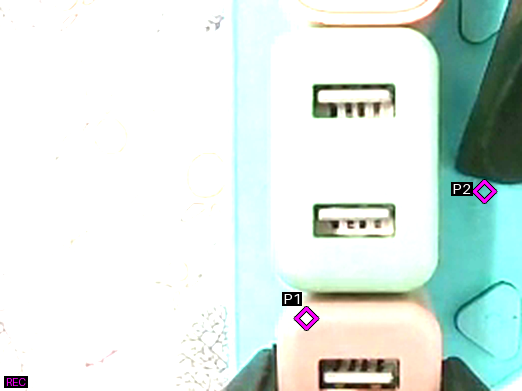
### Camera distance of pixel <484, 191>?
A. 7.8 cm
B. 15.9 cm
B

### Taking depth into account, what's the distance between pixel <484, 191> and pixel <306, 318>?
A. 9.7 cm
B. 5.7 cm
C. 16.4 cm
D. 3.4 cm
B

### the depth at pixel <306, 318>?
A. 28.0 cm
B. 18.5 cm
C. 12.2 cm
C

